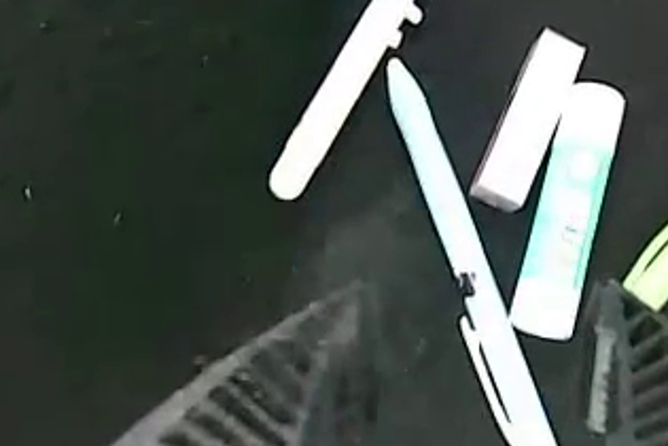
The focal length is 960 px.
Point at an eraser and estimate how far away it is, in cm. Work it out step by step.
Pixel: (512, 162)
Edge pixels: (493, 204), (565, 36)
Apparent size = sqrt((565 - 493)^2 + (204 - 36)^2) = 183 px
True size ≈ 5.9 cm
Depth = focal length * true size / apparent size = 960 * 5.9 / 183 = 31.0 cm
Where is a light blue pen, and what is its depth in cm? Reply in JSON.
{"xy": [493, 342], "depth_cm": 28.2}
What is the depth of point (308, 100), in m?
0.307
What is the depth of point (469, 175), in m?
0.307
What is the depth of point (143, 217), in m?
0.292
